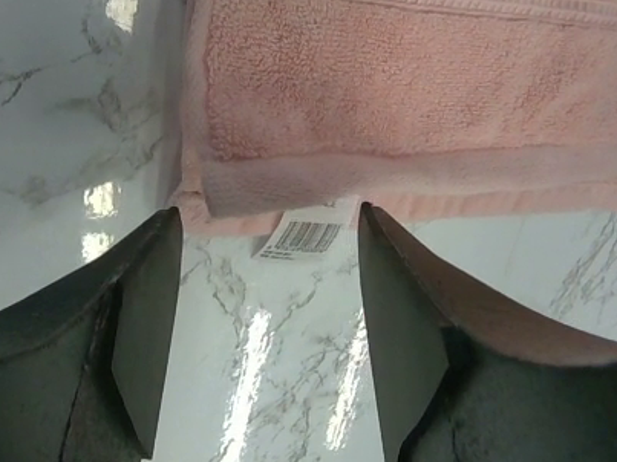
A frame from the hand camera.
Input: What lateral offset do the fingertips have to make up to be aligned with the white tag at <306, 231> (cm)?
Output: Approximately 1.2 centimeters right.
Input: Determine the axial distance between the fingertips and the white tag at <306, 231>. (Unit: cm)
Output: 2.3 centimeters or so.
